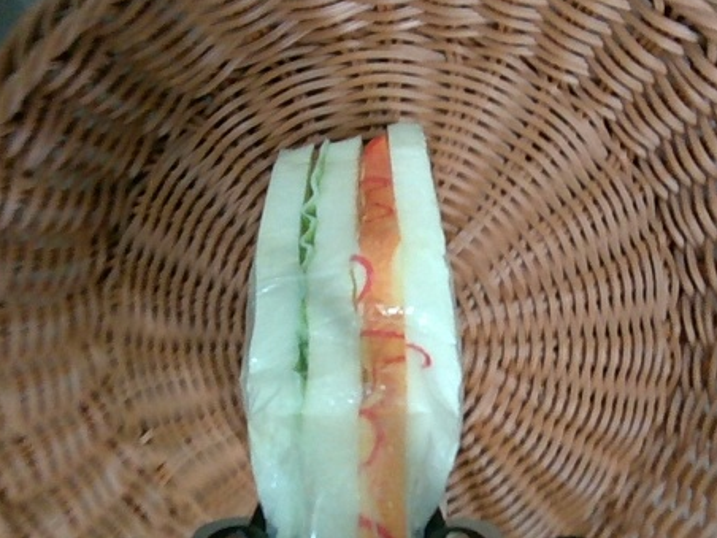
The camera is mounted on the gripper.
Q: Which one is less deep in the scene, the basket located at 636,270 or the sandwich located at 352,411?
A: the sandwich
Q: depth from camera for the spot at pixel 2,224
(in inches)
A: 8.0 inches
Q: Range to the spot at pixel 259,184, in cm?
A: 22.6 centimeters
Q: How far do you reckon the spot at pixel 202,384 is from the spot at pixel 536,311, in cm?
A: 12.8 centimeters
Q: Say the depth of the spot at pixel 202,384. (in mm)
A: 236 millimeters
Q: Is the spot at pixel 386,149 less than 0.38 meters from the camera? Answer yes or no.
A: yes
